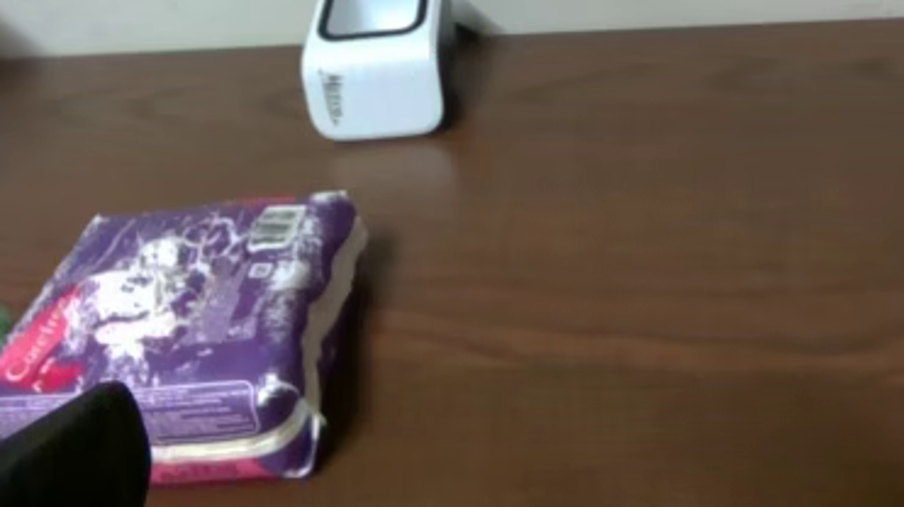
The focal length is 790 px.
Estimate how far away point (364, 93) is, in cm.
49.5
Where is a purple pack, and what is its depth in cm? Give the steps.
Position in the image: (191, 303)
Edge pixels: (3, 348), (334, 334)
Span in the image = sqrt((334 - 3)^2 + (348 - 334)^2) = 331 px
Actual span: about 12.3 cm
Depth = focal length * actual span / span in the image = 790 * 12.3 / 331 = 29.4 cm
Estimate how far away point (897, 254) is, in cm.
35.8
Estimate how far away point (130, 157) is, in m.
0.541
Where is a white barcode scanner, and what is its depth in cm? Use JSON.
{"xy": [378, 37], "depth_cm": 49.4}
